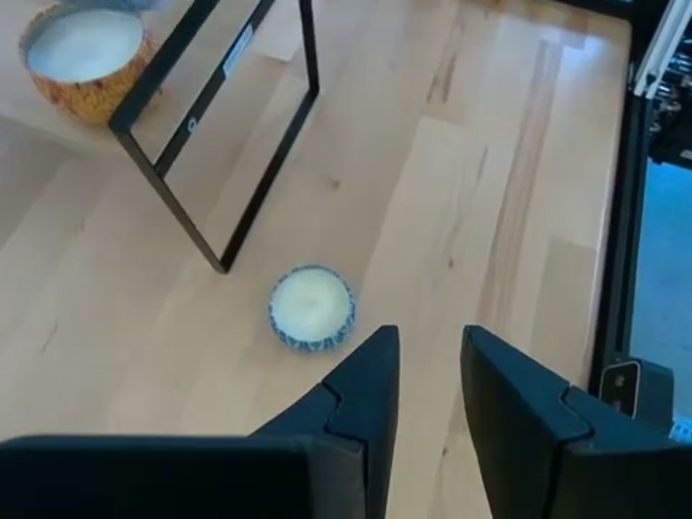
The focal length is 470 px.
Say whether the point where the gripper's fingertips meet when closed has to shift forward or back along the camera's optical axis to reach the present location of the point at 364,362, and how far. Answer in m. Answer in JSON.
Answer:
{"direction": "back", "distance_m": 0.026}

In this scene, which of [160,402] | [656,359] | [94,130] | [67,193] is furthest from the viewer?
[656,359]

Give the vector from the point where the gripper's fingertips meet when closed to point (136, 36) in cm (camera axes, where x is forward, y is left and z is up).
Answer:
(13.0, 12.2, 13.0)

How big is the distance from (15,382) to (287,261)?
0.691 ft

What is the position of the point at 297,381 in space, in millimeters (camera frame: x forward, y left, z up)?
(347, 35, -90)

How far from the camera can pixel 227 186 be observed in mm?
414

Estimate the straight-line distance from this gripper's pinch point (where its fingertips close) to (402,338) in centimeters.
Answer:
25.5

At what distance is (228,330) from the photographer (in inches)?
14.30

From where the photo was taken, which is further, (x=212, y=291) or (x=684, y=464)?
(x=212, y=291)

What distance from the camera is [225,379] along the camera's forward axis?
348mm

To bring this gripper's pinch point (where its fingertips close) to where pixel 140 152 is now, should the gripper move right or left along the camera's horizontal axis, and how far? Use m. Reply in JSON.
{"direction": "left", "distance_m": 0.116}

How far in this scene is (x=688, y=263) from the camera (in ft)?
4.031

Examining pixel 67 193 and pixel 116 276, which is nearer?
pixel 116 276

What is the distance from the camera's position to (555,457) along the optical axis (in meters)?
0.057

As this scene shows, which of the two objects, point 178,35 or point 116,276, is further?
point 116,276

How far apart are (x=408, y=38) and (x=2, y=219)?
40.7 cm

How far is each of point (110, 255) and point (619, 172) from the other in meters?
0.457

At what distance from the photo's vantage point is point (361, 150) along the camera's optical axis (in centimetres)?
42.8

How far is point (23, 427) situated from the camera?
0.338m

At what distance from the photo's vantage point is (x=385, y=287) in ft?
1.230

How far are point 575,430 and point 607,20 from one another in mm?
589

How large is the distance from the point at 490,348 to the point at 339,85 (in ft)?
1.366

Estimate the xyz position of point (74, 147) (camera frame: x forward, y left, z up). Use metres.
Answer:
(0.264, 0.146, 0.060)

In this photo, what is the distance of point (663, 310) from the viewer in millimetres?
1178

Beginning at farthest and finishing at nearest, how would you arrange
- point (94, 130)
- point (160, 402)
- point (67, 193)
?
point (67, 193) → point (160, 402) → point (94, 130)

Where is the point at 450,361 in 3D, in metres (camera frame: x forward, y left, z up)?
(0.351, -0.080, -0.078)

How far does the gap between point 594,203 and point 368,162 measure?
209mm
